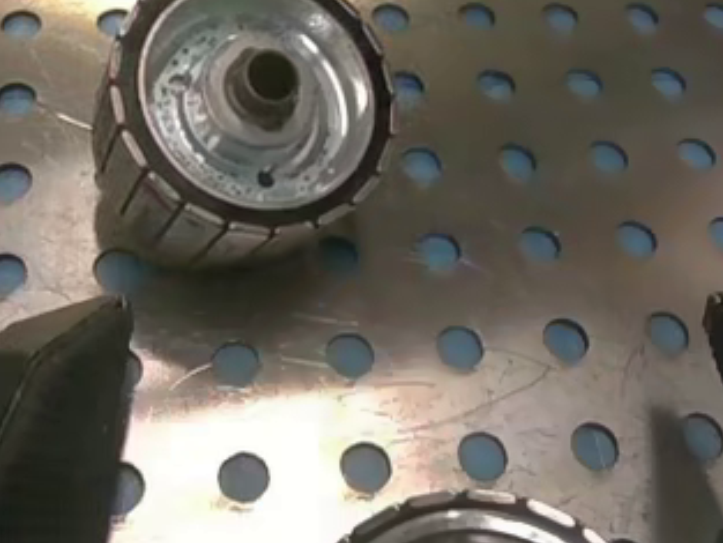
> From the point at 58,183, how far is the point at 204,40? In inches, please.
About 1.2 in, straight-line.
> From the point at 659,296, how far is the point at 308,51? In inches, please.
About 2.4 in, straight-line.
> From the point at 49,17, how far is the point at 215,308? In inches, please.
About 2.3 in, straight-line.
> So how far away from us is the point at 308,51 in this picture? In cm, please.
That's 11.4 cm.
